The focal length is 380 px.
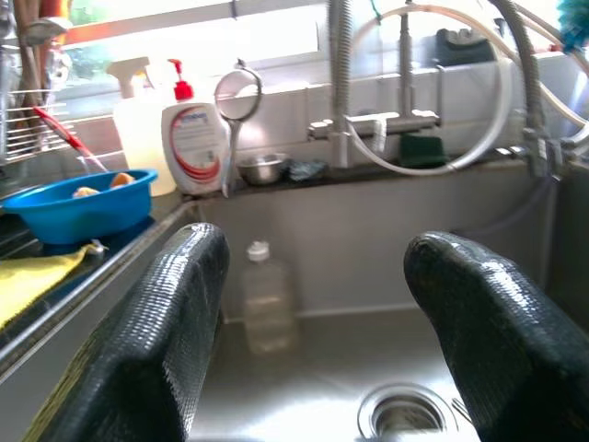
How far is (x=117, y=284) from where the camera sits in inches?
13.14

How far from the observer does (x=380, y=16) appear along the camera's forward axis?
0.479 m

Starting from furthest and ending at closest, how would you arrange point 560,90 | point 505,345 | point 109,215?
point 560,90 > point 109,215 > point 505,345

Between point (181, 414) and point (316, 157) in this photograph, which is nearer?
point (181, 414)

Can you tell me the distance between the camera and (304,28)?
597 mm

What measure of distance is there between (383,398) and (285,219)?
0.273 metres

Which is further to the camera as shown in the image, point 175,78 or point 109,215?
point 175,78

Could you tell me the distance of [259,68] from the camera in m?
0.620

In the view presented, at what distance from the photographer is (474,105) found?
533 millimetres

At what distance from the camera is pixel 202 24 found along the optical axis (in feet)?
1.815

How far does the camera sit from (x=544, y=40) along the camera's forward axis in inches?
15.93

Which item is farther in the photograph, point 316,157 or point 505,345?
point 316,157

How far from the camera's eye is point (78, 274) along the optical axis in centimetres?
32.2

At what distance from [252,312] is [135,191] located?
0.756 ft

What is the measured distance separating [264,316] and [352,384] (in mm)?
149

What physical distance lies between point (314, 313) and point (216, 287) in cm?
54.0

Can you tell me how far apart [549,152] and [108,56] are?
2.015 feet

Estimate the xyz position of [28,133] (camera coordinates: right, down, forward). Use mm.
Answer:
(-356, -113, 493)

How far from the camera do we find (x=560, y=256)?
51.2 cm

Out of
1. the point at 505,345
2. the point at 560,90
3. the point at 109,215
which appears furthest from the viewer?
the point at 560,90

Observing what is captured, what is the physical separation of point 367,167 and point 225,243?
0.456 metres

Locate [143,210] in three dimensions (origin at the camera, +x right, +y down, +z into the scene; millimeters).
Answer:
(-184, -10, 444)

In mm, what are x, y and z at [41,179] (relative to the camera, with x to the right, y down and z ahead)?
(-401, -63, 582)
